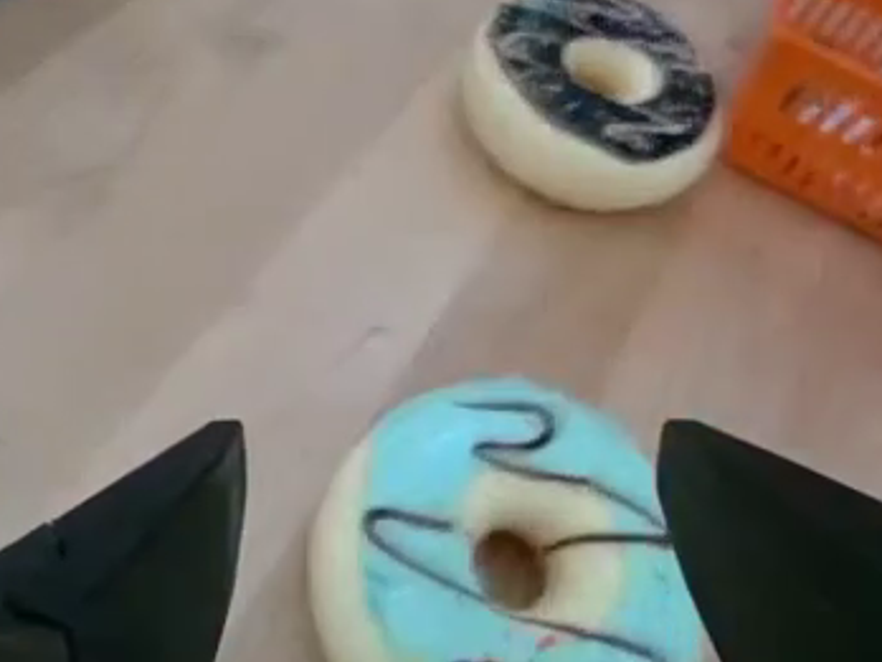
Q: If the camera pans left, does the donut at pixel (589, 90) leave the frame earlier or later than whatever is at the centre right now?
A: Earlier.
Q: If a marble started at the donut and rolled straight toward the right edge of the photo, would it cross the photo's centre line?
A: No.
